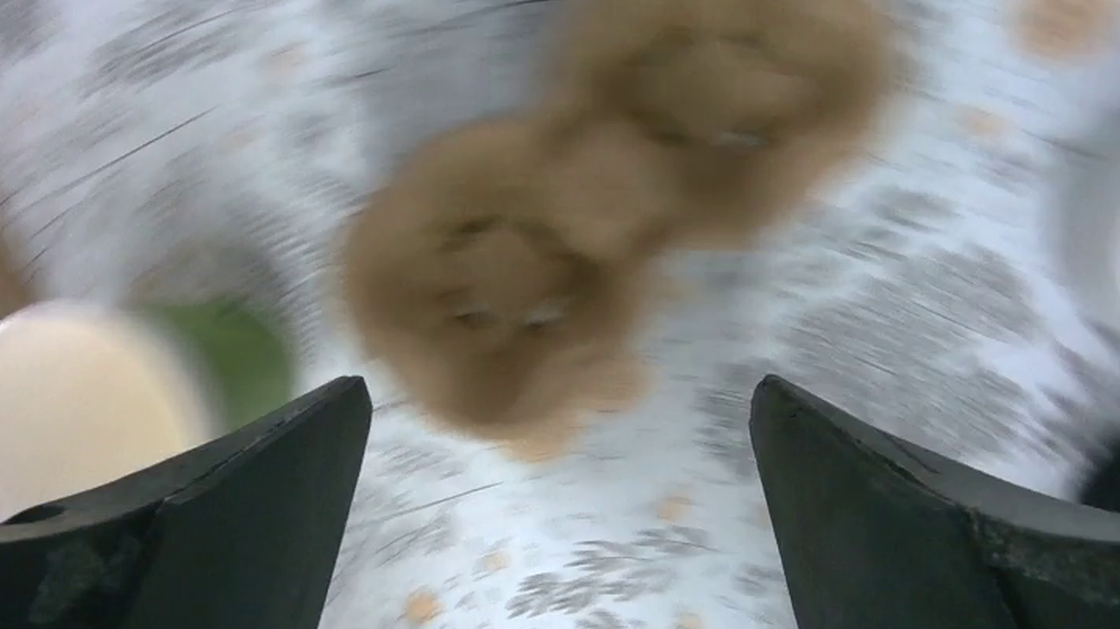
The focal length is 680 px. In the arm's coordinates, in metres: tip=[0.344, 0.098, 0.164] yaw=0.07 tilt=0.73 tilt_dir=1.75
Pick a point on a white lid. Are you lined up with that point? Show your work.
White lid: at (71, 403)
Where the gripper would land if lowered straight down: (588, 313)
Gap right in the image ≈ -0.166 m
Gap up in the image ≈ -0.021 m
Image right, in the arm's axes = (cos(yaw), sin(yaw)) = (cos(0.07), sin(0.07)) = (0.998, 0.070)
Image up, in the arm's axes = (-sin(yaw), cos(yaw)) = (-0.070, 0.998)
Move = gap right × image right + gap up × image up = -0.166 × (0.998, 0.070) + (-0.021) × (-0.070, 0.998) = (-0.164, -0.033) m
New position = tip + move = (0.344, 0.098) + (-0.164, -0.033) = (0.180, 0.065) m
Length of the move = √((-0.164)² + (-0.033)²) = 0.167 m
Lined up (within 0.02 m)? 0.167 ≥ 0.02, so no
